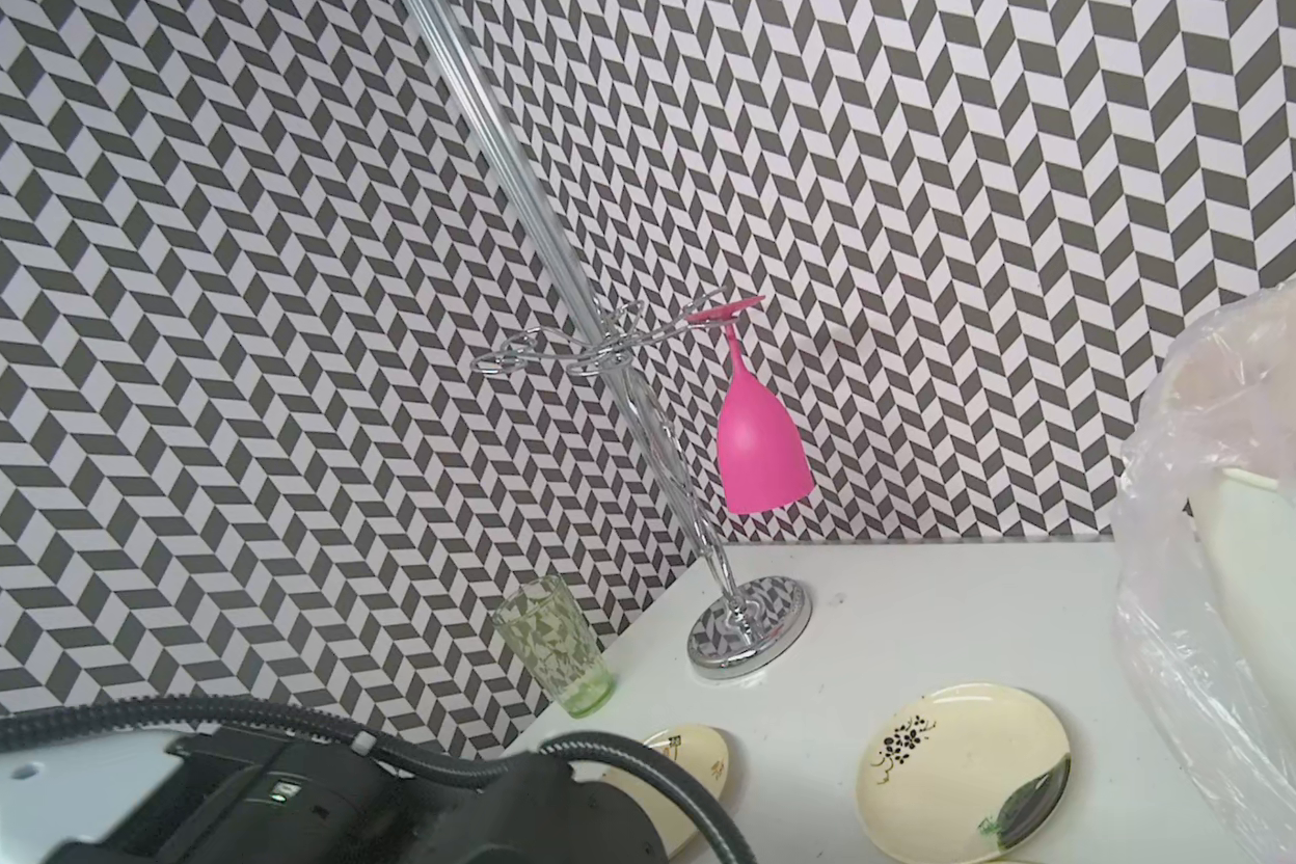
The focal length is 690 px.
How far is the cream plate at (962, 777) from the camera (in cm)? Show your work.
Physical span ≈ 14.8 cm
Opposite edges: (863, 825), (1061, 726)
Span in the image = sqrt((1061 - 863)^2 + (825 - 726)^2) = 221 px
Distance = focal length * physical span / span in the image = 690 * 14.8 / 221 = 46.2 cm
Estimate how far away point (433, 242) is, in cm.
79.0
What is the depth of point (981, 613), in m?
0.613
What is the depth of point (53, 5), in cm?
56.9
